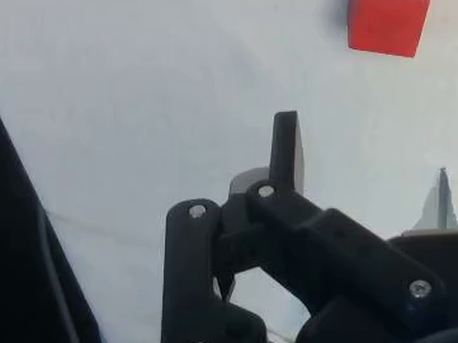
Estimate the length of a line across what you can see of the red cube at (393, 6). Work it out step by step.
Physical size ~ 5.2 cm
Endpoints: (351, 0), (426, 12)
Size in pixels = sqrt((426 - 351)**2 + (12 - 0)**2) = 76 px
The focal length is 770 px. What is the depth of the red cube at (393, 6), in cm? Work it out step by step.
Distance from the camera = focal length * physical size / size in pixels = 770 * 5.2 / 76 = 52.7 cm
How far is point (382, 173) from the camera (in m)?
0.710
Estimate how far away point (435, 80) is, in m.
0.636
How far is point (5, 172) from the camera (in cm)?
133.8
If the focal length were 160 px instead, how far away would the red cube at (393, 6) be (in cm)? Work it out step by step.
Distance from the camera = focal length * physical size / size in pixels = 160 * 5.2 / 76 = 10.9 cm
